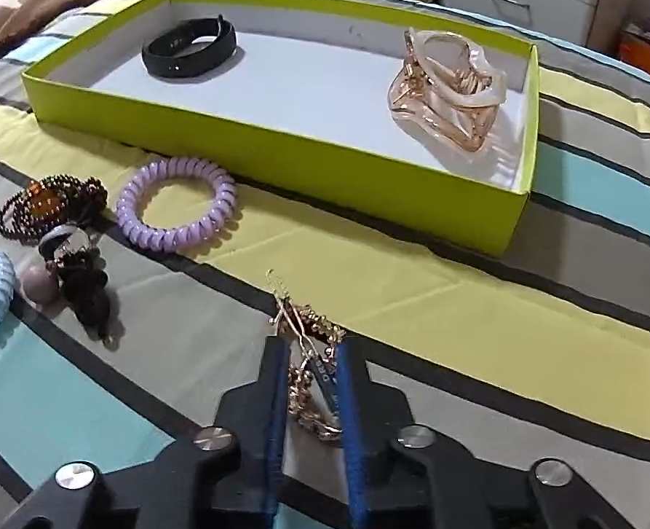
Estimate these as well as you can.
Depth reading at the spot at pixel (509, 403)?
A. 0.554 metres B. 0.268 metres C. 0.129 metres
C

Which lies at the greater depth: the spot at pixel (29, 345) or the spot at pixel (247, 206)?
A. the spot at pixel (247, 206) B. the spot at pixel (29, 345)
A

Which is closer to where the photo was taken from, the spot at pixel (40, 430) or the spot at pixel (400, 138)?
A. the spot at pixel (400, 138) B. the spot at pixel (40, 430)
B

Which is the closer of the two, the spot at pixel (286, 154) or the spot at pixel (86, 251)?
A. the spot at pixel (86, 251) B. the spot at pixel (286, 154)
A

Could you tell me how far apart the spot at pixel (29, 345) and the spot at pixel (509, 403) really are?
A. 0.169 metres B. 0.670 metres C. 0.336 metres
A

